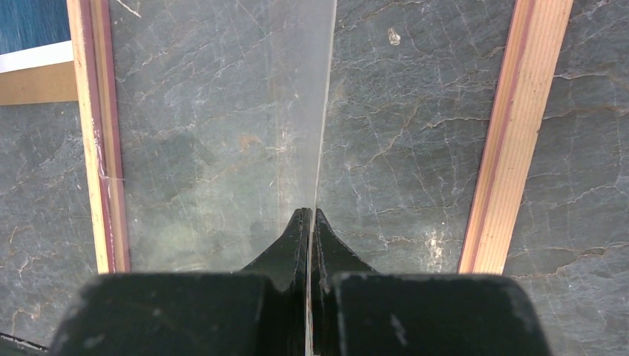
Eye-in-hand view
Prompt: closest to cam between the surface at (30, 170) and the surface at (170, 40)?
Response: The surface at (170, 40)

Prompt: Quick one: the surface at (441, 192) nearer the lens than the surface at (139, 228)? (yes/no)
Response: Yes

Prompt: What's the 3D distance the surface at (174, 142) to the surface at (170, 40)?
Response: Approximately 0.080m

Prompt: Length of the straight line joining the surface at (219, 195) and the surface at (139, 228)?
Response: Approximately 0.106m

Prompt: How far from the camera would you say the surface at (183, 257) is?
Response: Approximately 0.296m

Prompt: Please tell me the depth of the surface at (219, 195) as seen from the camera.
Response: Approximately 0.265m

